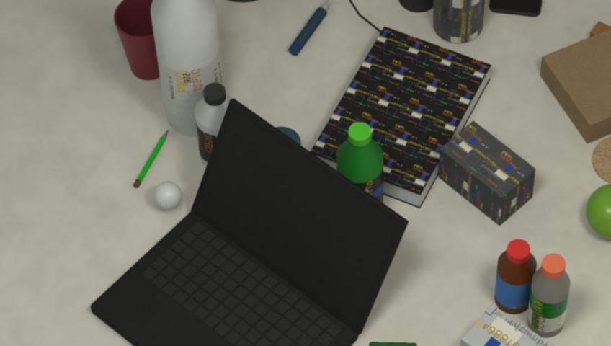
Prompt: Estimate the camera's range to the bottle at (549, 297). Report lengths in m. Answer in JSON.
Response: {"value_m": 2.6}

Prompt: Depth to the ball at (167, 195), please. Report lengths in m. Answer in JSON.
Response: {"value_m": 2.8}

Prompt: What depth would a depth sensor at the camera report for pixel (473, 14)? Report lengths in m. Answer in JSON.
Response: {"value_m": 2.9}

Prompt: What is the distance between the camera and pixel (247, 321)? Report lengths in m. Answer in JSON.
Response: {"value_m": 2.7}

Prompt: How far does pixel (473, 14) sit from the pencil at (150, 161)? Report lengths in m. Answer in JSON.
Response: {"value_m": 0.5}

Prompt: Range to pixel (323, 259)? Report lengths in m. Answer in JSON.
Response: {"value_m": 2.6}

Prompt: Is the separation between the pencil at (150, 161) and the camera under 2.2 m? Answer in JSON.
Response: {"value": false}

